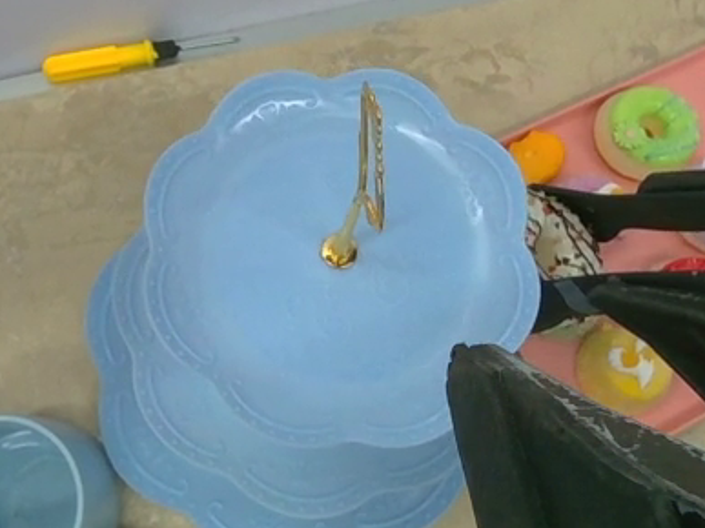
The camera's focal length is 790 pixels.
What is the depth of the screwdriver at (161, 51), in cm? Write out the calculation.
Physical size ≈ 14.5 cm
Edges: (44, 71), (237, 39)
Size in the image = √((237 − 44)² + (71 − 39)²) = 196 px
Depth = focal length × physical size ÷ size in the image = 790 × 14.5 ÷ 196 = 58.4 cm
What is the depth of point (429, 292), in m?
0.307
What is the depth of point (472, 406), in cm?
14.3
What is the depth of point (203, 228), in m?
0.314
